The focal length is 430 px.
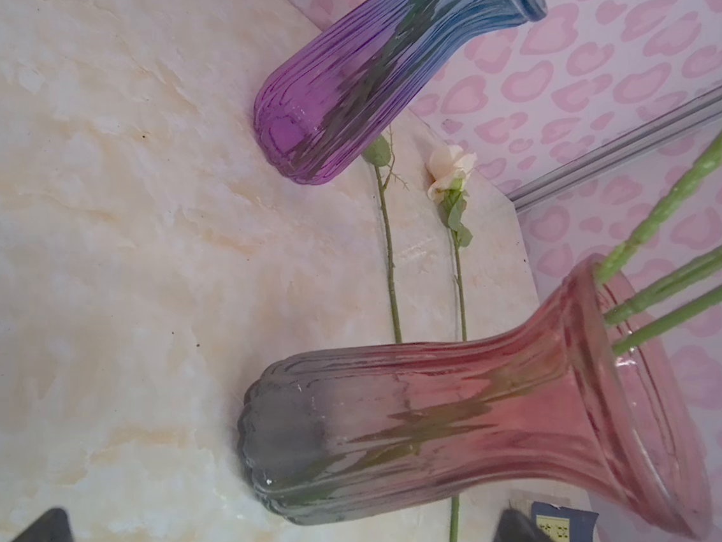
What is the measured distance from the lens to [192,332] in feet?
0.892

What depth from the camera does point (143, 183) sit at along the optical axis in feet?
0.922

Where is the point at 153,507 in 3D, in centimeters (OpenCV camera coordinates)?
(-11.6, 12.3, 21.6)

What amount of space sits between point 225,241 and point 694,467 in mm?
285

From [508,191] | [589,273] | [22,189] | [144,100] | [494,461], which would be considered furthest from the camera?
[508,191]

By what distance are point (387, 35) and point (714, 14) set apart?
595 millimetres

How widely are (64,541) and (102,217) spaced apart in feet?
0.712

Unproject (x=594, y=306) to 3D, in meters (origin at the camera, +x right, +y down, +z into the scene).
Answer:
(0.076, 0.012, 0.163)

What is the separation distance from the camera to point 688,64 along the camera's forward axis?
760mm

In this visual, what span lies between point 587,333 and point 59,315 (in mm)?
246

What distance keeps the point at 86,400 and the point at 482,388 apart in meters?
0.201

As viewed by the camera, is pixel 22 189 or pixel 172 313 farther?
pixel 172 313

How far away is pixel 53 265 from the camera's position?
0.216 metres

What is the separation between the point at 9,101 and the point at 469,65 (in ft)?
2.052

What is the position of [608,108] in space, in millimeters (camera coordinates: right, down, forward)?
(395, -248, 814)

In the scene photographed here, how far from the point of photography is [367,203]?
50.7 cm

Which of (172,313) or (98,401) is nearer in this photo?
(98,401)

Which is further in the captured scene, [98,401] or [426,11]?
[426,11]

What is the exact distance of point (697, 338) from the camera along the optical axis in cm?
75.2

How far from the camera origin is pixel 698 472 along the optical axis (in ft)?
0.644

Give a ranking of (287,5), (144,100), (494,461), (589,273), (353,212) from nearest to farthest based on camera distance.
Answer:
(589,273), (494,461), (144,100), (353,212), (287,5)

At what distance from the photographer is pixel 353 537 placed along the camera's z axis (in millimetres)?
323

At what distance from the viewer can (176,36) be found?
35.7 centimetres
